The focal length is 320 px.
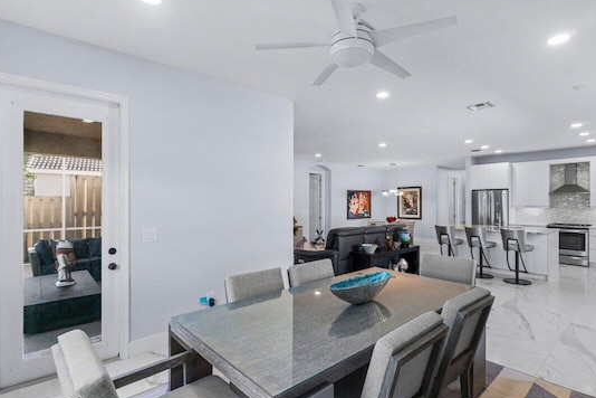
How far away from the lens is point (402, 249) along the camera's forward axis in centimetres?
540

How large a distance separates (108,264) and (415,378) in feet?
8.49

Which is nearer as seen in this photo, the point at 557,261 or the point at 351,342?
the point at 351,342

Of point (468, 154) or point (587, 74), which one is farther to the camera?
point (468, 154)

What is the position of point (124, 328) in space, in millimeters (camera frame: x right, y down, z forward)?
(-1485, 1112, 2843)

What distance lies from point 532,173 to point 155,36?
8194 millimetres

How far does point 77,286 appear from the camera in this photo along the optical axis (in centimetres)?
276

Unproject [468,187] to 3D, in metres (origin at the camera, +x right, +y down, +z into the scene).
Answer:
(4.52, -0.31, 8.33)

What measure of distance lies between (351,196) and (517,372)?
8.16m

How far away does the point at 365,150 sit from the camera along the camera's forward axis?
753cm

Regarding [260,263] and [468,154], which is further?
[468,154]

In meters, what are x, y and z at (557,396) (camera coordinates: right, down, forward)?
(1.84, 1.40, 2.18)

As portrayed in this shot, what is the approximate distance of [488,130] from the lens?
5346 millimetres

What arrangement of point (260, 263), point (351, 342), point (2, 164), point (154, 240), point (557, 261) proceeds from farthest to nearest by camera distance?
point (557, 261) > point (260, 263) > point (154, 240) > point (2, 164) > point (351, 342)

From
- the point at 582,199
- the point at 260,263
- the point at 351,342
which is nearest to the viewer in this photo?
the point at 351,342

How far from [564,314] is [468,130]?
306 centimetres

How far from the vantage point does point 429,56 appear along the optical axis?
2.77 meters

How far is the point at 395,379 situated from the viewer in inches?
44.3

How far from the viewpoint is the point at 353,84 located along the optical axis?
349 cm

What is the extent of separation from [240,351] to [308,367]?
0.32 meters

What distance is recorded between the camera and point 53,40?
2.57 metres

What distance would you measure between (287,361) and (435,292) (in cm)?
134

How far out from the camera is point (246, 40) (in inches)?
102
